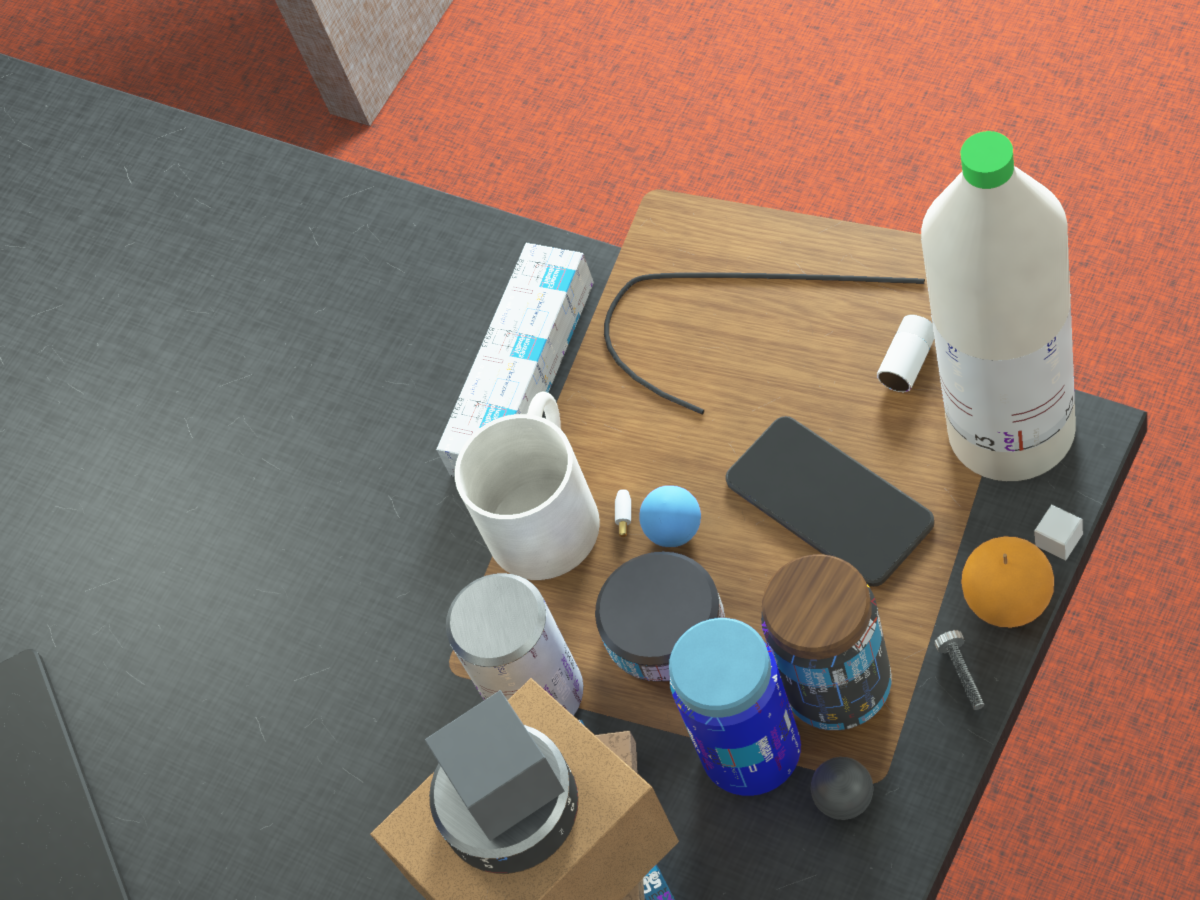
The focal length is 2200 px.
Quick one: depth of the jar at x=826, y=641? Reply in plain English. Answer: Roughly 134cm from the viewpoint.
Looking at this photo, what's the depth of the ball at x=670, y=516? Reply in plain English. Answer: Approximately 151cm.
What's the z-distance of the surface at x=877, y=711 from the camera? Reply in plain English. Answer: 144cm.
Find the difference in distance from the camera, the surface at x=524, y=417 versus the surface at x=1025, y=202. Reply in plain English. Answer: My estimate is 22cm.
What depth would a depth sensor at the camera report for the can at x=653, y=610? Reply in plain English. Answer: It's roughly 148cm from the lens.
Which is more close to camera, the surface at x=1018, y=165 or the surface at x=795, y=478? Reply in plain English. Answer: The surface at x=795, y=478, it seems.
